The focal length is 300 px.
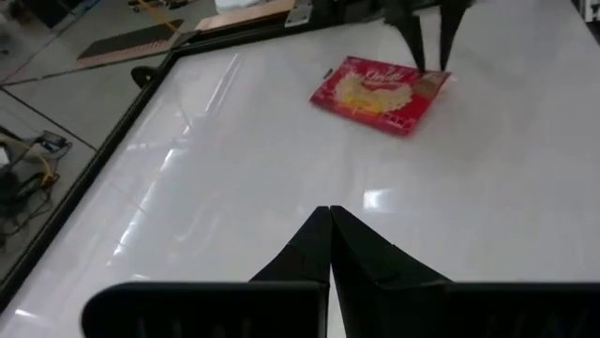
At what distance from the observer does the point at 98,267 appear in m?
0.402

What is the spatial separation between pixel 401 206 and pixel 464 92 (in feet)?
0.592

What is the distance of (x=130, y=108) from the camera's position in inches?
24.41

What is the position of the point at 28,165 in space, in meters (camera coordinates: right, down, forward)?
(-2.321, -0.053, 2.546)

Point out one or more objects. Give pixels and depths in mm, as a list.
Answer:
- bag (376,94): 414 mm

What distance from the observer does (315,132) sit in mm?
423

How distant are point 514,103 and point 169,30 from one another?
152.26 inches

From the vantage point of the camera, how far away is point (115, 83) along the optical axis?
119.28 inches

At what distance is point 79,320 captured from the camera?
0.362m

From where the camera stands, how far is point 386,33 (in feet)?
1.671

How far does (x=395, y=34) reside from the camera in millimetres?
499

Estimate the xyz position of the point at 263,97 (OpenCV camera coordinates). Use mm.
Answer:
(-65, -126, 513)

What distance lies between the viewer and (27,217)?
6.953 ft

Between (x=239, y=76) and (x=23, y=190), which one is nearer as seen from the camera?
(x=239, y=76)

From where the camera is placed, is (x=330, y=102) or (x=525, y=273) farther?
(x=330, y=102)

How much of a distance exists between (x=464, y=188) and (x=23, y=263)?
1.956 feet

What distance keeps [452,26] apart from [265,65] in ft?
1.125

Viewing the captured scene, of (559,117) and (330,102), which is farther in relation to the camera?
(330,102)
